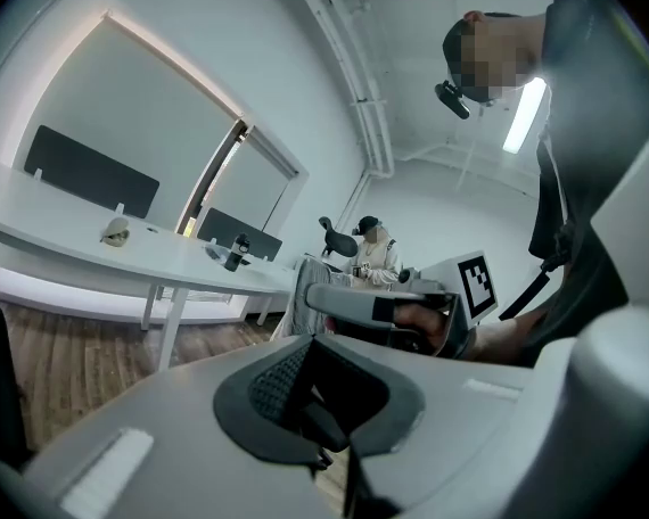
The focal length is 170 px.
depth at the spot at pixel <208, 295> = 160 cm
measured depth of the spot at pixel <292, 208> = 167 cm
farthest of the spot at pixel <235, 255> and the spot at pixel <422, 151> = The spot at pixel <422, 151>
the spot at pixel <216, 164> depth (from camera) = 108 cm
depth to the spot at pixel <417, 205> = 247 cm
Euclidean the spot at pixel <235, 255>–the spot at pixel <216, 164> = 85 cm
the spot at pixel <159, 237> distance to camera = 65 cm
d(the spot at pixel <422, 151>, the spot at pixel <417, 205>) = 84 cm
